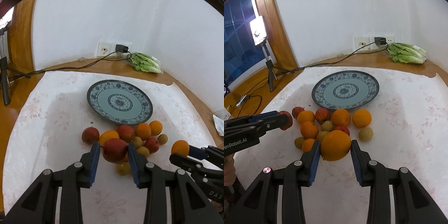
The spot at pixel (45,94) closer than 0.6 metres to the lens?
yes
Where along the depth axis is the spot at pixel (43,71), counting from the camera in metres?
0.335 metres
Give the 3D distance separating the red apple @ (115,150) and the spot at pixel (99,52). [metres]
0.542 metres
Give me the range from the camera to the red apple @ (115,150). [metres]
0.112 metres
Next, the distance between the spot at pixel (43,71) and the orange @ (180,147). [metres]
0.482 metres
